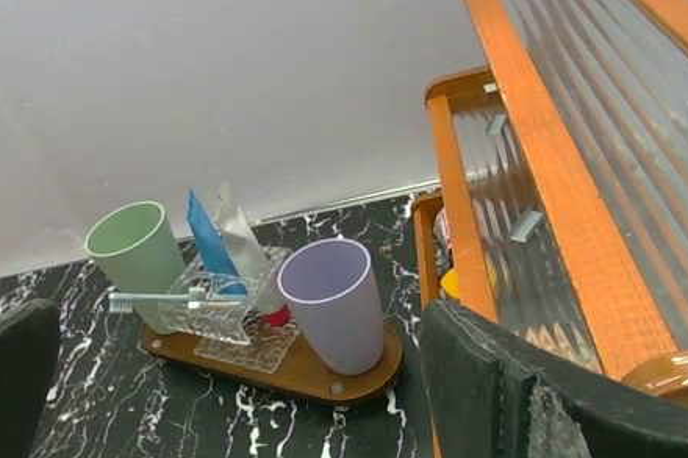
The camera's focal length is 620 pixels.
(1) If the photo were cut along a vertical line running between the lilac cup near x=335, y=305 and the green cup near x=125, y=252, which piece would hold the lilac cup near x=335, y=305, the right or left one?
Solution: right
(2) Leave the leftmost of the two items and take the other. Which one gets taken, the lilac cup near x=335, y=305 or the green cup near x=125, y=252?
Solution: the lilac cup
